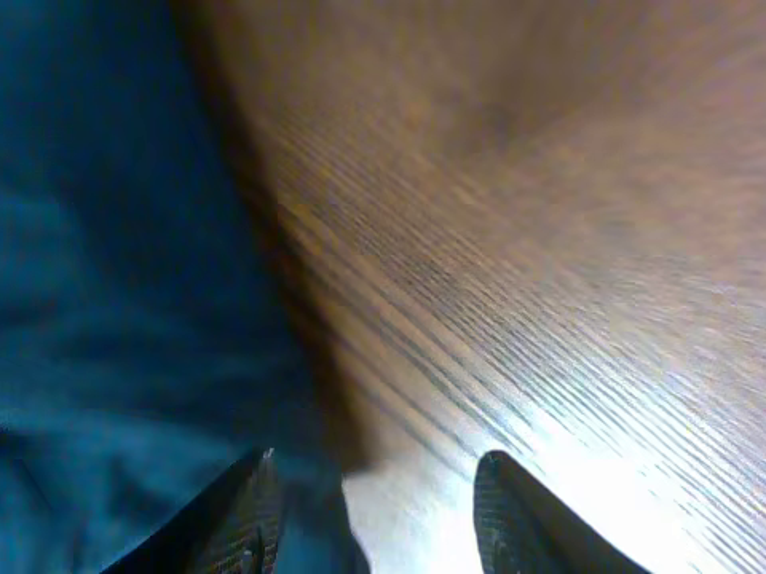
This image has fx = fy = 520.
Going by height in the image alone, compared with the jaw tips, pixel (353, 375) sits higher.
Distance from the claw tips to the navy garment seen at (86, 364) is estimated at 117 mm.
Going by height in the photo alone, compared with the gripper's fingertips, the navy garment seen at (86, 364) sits higher.
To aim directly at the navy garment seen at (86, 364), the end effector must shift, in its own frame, down.
